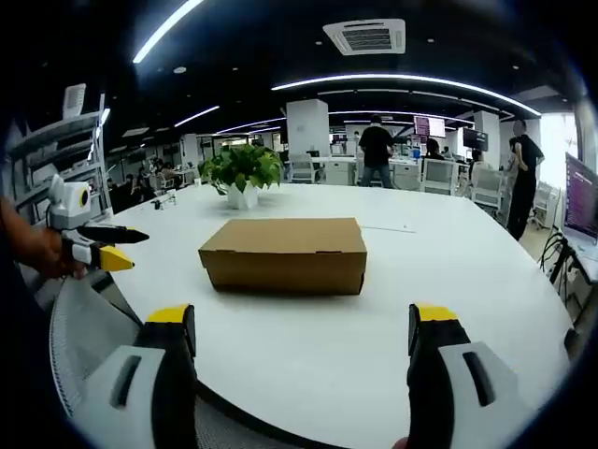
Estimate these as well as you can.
> How far away from the viewer does the spot at pixel x=414, y=106 sit? Round it.
~15 feet.
> please estimate depth for the spot at pixel x=320, y=153
Round it.
~18 feet.
> the depth at the spot at pixel x=318, y=92? Round it.
~15 feet.
> how far apart the spot at pixel x=318, y=92 and the spot at pixel x=447, y=168
Round it.
~14 feet.
> Do you think the spot at pixel x=402, y=252 or the spot at pixel x=259, y=313 is closer to the camera?
The spot at pixel x=259, y=313.
> distance the spot at pixel x=320, y=153 and the spot at pixel x=414, y=106
Round it.
~12 feet.
> hey which is further back, the spot at pixel x=415, y=333 or the spot at pixel x=447, y=168
The spot at pixel x=447, y=168.
